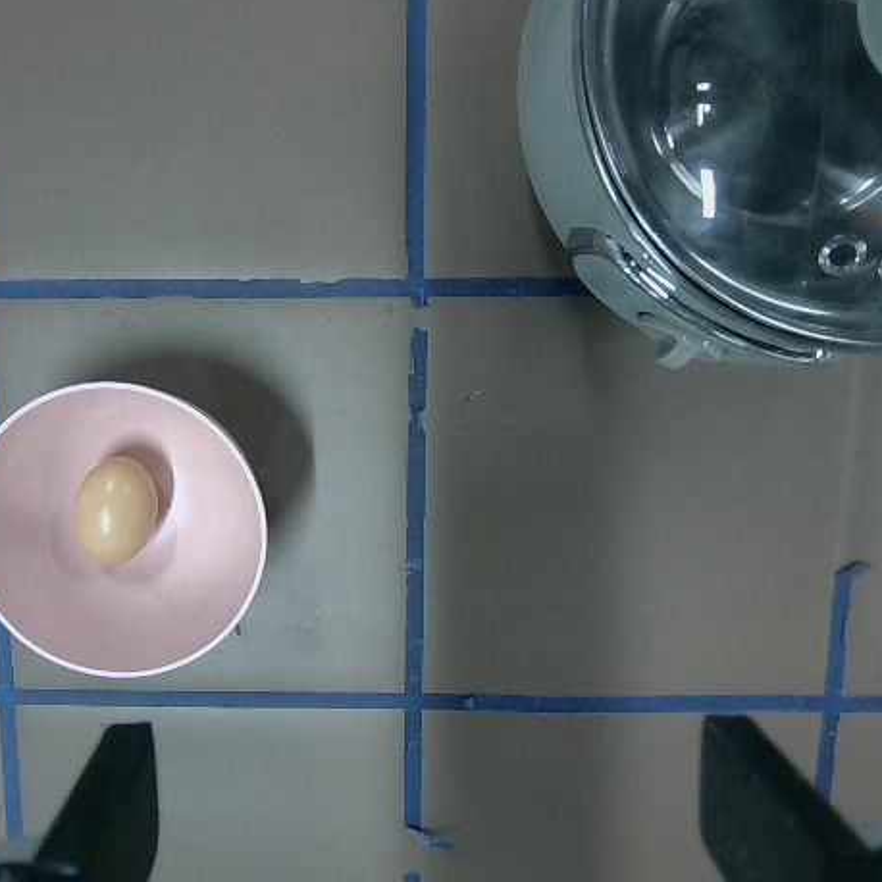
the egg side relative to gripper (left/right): Left.
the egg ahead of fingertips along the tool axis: 0.302 meters.
